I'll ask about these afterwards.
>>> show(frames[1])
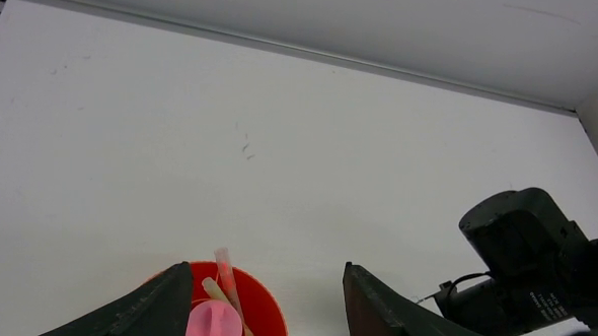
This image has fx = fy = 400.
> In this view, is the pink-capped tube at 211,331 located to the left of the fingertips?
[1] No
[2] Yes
[2] Yes
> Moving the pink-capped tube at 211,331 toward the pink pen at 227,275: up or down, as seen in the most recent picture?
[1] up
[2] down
[1] up
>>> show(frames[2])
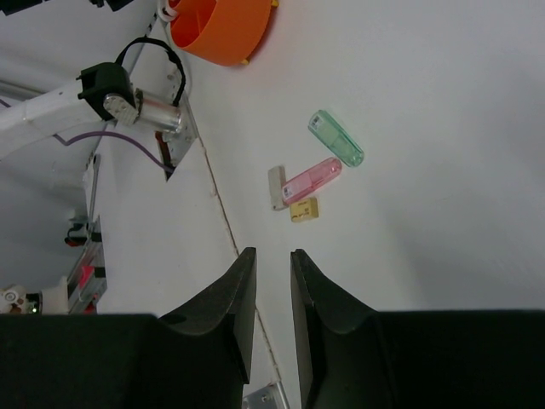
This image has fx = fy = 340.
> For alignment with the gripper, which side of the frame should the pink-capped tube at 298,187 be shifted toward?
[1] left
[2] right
[1] left
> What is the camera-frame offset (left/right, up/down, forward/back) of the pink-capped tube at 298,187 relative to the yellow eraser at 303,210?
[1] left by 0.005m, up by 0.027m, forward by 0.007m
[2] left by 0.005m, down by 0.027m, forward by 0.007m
[1] left by 0.005m, up by 0.027m, forward by 0.007m
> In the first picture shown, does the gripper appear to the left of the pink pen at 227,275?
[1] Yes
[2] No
[2] No
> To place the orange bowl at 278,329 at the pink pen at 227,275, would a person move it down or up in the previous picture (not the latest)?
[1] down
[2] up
[2] up
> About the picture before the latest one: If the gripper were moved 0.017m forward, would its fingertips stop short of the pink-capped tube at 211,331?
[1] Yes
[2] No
[1] Yes
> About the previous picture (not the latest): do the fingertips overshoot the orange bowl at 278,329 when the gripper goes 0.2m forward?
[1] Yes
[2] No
[1] Yes
